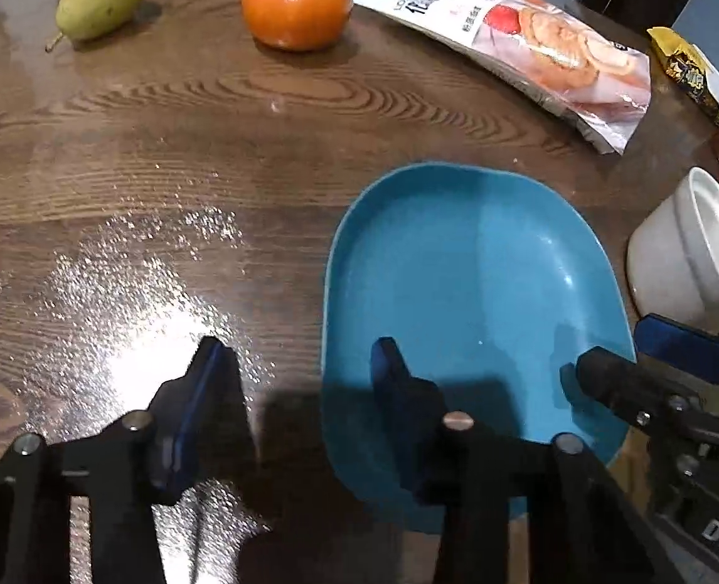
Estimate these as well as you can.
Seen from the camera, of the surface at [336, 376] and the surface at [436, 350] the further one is the surface at [436, 350].
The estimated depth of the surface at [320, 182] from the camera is 6.1 inches.
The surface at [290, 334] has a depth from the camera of 5.2 inches.
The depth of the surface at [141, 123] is 5.8 inches.
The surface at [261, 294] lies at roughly 5.3 inches from the camera.
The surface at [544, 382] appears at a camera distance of 5.7 inches.
